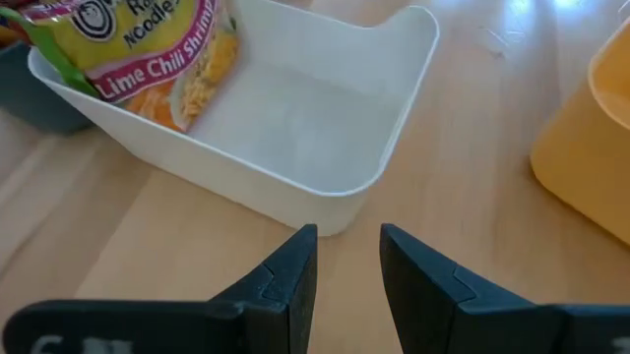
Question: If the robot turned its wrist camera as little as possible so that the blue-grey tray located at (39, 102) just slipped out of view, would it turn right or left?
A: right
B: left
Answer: A

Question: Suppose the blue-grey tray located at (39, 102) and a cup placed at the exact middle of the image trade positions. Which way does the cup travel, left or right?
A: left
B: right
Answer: A

